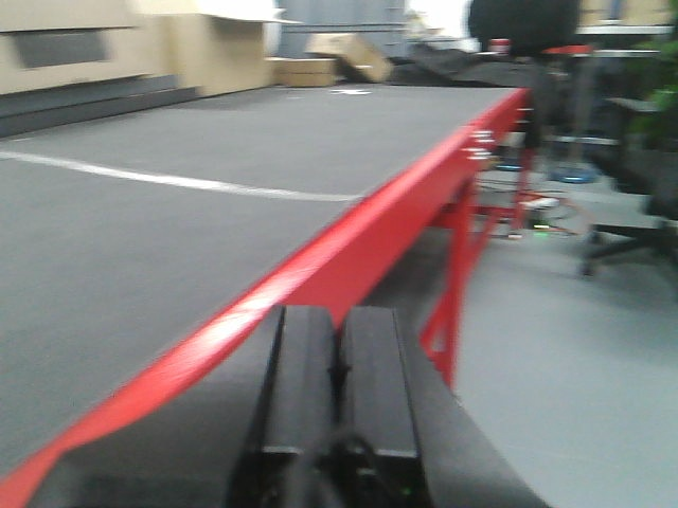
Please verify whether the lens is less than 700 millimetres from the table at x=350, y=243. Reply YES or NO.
YES
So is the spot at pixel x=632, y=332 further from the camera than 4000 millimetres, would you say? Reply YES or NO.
NO
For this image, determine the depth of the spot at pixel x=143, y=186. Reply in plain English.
The camera sees the spot at pixel x=143, y=186 at a depth of 730 millimetres.
